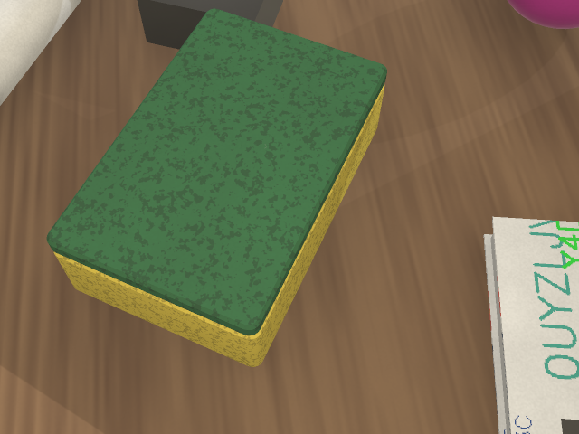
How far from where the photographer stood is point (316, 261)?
23.8 cm

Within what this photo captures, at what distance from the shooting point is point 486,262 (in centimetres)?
23.8

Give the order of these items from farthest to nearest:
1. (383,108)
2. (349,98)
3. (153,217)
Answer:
(383,108)
(349,98)
(153,217)

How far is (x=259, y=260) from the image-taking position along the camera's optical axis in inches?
7.94

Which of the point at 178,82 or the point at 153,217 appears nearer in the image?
the point at 153,217

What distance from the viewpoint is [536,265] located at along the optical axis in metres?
0.224

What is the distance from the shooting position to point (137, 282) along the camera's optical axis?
19.9cm

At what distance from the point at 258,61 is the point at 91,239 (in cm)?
8.1

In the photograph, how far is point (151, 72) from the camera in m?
0.280

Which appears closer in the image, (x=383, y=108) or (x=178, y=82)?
(x=178, y=82)

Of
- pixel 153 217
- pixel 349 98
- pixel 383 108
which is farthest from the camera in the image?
pixel 383 108

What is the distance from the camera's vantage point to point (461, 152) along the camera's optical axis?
26.1cm

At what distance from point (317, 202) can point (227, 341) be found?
0.048m

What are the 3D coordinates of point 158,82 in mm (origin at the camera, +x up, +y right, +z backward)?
(44, -42, -234)

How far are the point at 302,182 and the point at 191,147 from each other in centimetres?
3.6

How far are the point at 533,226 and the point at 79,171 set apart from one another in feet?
0.510

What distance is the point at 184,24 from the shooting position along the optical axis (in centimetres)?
27.3

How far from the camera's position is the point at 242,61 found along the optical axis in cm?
23.9

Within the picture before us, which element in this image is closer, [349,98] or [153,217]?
[153,217]

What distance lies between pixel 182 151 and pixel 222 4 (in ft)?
0.244

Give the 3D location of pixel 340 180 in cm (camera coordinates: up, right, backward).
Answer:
(1.2, 1.6, -23.0)

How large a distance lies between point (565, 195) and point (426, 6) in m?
0.100

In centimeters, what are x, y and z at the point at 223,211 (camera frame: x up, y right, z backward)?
(0.2, -1.9, -21.0)
